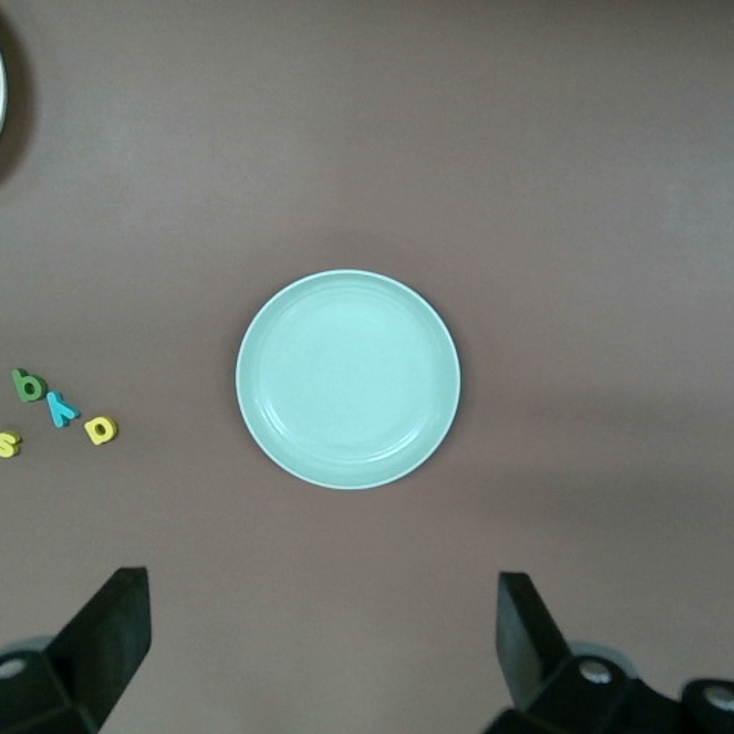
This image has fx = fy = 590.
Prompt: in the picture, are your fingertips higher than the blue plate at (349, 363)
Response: no

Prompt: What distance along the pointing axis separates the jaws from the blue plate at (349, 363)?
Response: 384 mm

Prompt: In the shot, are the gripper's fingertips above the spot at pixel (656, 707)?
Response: yes

